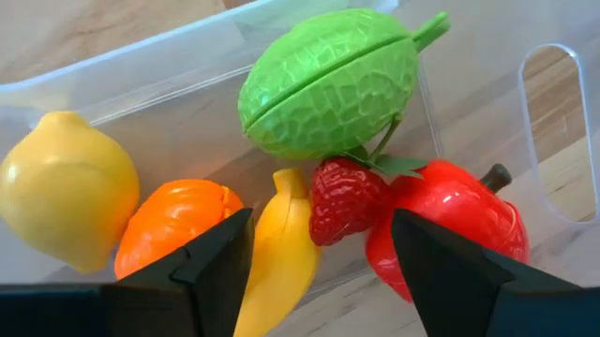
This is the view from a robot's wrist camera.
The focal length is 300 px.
strawberry (x, y)	[347, 198]
green fruit (x, y)	[327, 84]
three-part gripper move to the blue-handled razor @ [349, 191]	Not in view.
lemon position in the image	[65, 187]
the banana @ [280, 257] lateral side vs the fingertips	Left.
